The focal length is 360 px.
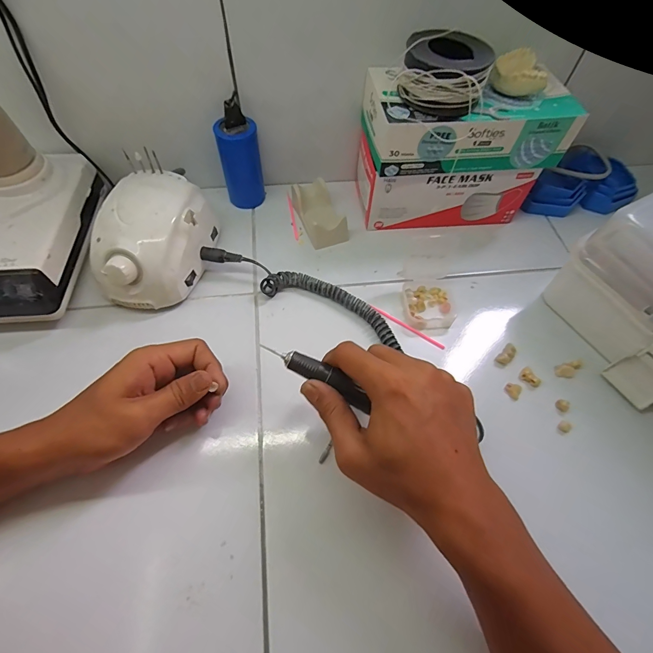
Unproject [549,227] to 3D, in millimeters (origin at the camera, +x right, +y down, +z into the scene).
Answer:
(298, -133, 481)

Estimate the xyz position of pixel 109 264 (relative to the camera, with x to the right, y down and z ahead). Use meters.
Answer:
(-0.212, -0.060, 0.351)

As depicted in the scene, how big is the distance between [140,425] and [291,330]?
0.175m

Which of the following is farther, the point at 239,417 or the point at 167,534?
the point at 239,417

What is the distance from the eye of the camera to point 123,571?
0.277 m

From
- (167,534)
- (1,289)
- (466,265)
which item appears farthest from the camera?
(466,265)

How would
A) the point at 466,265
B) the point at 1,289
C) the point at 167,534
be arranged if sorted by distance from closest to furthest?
the point at 167,534, the point at 1,289, the point at 466,265

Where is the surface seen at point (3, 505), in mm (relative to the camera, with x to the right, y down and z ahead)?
(-253, 141, 282)

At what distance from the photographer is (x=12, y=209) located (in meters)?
0.377

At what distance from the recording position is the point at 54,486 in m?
0.294

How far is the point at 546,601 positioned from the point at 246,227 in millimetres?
455

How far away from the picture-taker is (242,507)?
0.304 m

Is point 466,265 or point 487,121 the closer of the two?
point 487,121

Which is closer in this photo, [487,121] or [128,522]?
[128,522]

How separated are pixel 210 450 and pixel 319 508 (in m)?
0.111

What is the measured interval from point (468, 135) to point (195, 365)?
1.134ft

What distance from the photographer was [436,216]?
457 millimetres

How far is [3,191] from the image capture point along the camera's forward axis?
371 mm

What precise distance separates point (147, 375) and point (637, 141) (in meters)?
0.781

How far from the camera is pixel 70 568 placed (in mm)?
273

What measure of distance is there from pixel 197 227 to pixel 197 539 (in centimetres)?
30.6

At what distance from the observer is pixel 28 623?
0.837 feet

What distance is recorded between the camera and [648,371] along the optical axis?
335 mm
